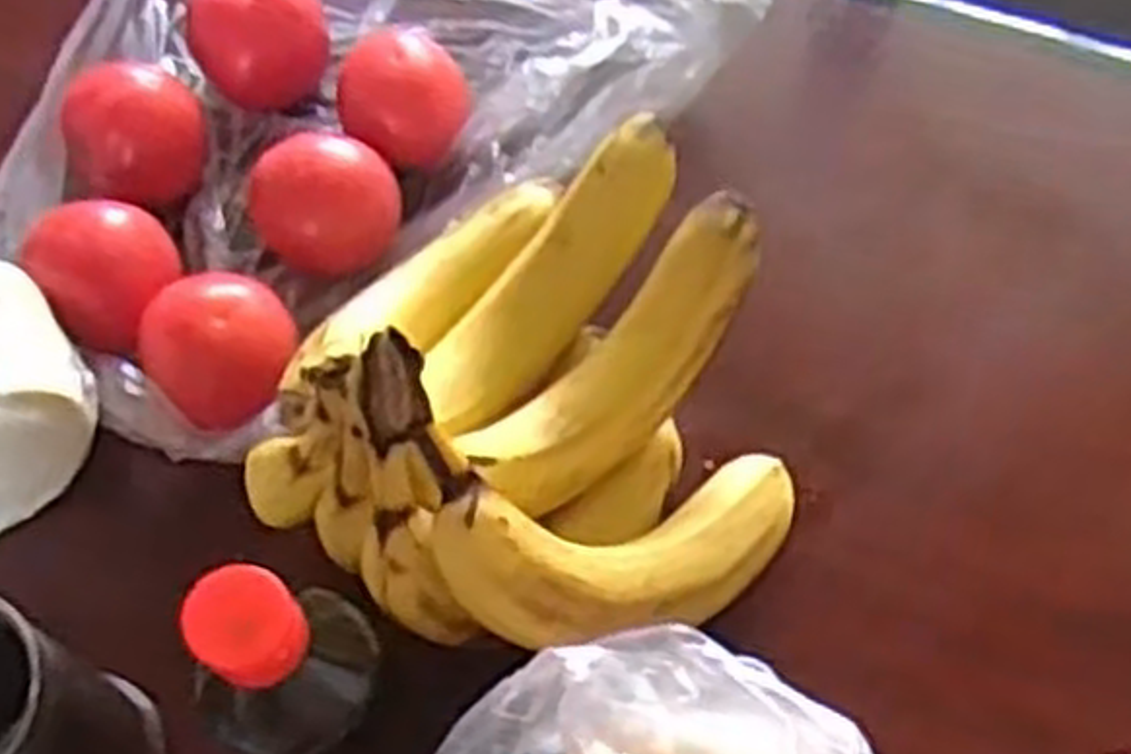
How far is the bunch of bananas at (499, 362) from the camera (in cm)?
49.1
